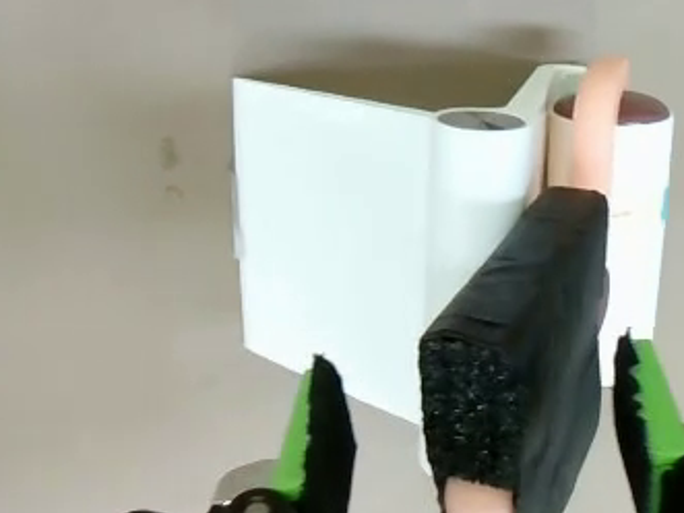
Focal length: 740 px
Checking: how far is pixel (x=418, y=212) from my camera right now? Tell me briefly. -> About 20.8 cm.
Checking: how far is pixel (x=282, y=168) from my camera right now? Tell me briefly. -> About 24.3 cm.
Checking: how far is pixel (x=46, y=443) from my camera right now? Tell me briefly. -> About 28.7 cm.
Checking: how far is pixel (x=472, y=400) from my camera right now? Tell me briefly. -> About 11.1 cm.
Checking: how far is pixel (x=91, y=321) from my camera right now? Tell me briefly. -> About 27.1 cm.
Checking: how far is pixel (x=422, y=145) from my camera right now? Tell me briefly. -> About 20.1 cm.
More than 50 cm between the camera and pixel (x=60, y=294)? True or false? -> False
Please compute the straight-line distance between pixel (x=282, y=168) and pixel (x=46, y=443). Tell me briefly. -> Just about 15.4 cm.
